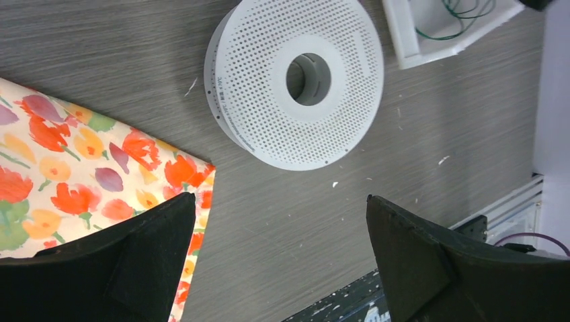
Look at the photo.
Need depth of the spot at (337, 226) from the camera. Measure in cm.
45.9 cm

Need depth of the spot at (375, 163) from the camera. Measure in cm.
46.0 cm

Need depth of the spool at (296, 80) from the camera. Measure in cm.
37.2 cm

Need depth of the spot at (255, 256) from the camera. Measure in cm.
41.0 cm

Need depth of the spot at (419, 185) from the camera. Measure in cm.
51.5 cm

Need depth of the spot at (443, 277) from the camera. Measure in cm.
7.6 cm

